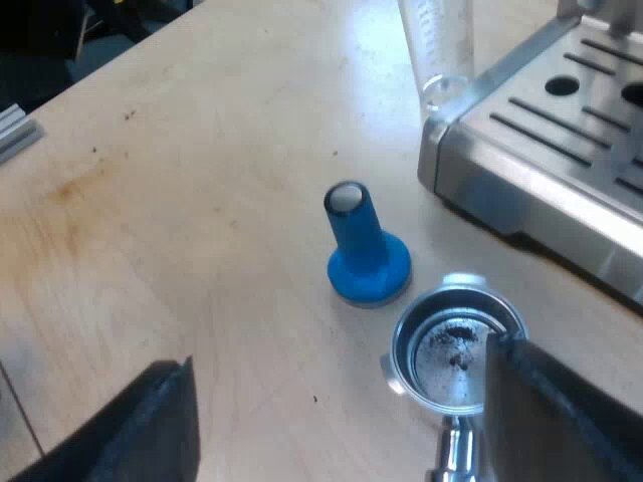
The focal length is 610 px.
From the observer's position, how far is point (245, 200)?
446mm

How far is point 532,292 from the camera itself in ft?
1.123

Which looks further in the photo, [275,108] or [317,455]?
[275,108]

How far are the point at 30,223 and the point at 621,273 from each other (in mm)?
425

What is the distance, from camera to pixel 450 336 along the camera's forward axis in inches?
11.30

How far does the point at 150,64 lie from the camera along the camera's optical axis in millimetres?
595

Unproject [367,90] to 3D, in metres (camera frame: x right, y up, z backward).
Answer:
(0.029, 0.128, -0.487)

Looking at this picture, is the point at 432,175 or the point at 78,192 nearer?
the point at 432,175

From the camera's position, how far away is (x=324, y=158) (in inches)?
17.80

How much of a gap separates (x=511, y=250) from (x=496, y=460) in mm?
263

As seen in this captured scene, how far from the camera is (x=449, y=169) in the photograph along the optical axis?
360 mm

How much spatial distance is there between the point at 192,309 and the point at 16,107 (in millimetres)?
310

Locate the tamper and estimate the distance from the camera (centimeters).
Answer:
(367, 251), 34.1 centimeters

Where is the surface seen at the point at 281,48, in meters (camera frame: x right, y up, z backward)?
(-0.044, 0.183, -0.555)

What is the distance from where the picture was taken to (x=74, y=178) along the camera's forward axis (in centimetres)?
51.2

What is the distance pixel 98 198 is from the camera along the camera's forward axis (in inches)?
19.23

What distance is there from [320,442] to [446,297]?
0.346 feet

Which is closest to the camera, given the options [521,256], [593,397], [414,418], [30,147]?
[593,397]

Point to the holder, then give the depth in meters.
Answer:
(456,347), 0.284 meters

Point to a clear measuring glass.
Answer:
(436, 44)
